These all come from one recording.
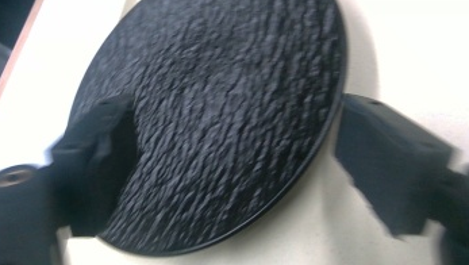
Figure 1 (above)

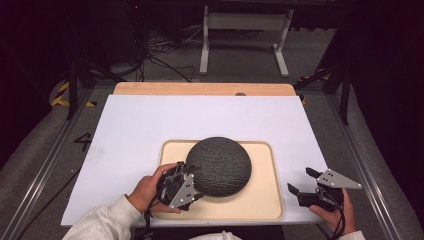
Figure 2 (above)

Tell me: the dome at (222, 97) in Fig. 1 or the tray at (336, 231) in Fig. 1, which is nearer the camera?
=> The tray
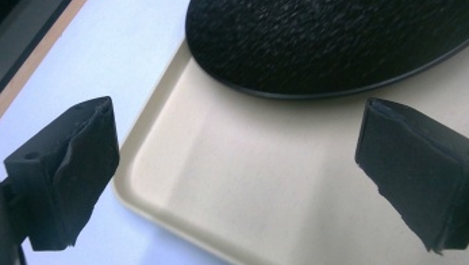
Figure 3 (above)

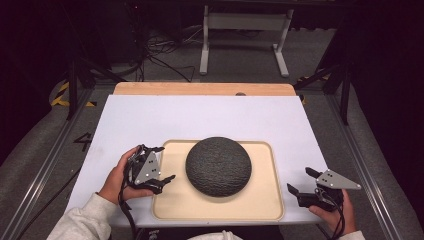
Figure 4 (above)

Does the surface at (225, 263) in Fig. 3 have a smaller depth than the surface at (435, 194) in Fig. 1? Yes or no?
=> No
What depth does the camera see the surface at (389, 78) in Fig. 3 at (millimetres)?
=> ~147 mm
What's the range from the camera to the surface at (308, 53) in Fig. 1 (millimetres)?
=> ~159 mm
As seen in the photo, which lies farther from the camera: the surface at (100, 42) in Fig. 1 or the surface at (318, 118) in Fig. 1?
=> The surface at (100, 42) in Fig. 1
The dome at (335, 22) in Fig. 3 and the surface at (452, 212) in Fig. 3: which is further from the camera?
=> The dome at (335, 22) in Fig. 3
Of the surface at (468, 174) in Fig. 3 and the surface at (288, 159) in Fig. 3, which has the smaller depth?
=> The surface at (468, 174) in Fig. 3
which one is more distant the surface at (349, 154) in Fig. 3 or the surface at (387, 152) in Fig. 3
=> The surface at (349, 154) in Fig. 3
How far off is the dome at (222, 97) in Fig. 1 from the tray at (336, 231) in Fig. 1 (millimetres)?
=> ~94 mm
